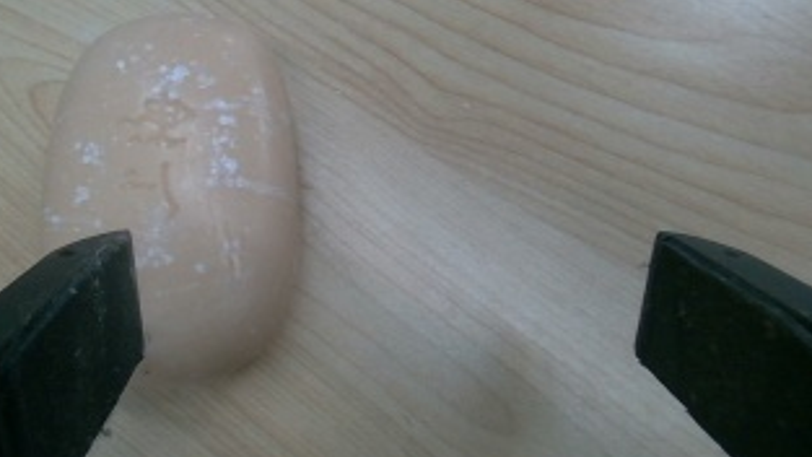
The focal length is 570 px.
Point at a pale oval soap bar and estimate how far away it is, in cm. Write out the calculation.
Pixel: (172, 154)
Edges: (172, 19), (172, 377)
Span in pixels = 377 - 19 = 358 px
Real span: about 8.4 cm
Depth = focal length * real span / span in pixels = 570 * 8.4 / 358 = 13.4 cm
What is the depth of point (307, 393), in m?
0.13
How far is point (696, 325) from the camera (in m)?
0.08
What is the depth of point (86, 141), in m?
0.12
